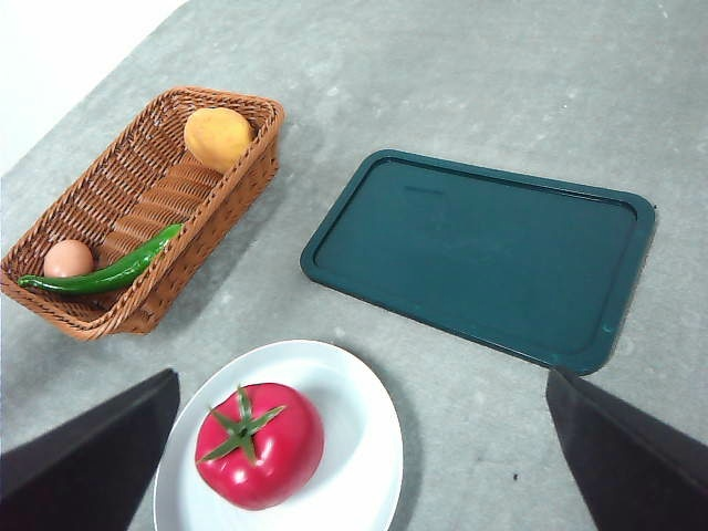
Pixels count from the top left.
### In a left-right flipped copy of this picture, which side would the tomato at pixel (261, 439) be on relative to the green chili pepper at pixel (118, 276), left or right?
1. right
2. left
2

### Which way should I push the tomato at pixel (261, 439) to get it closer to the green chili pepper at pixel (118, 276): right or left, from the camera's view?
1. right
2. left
2

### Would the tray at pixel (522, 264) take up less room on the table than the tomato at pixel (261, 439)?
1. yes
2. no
2

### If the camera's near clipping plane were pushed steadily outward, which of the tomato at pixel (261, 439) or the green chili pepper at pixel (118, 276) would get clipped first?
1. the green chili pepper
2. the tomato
2

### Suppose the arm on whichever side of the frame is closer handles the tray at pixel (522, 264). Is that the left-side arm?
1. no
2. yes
1

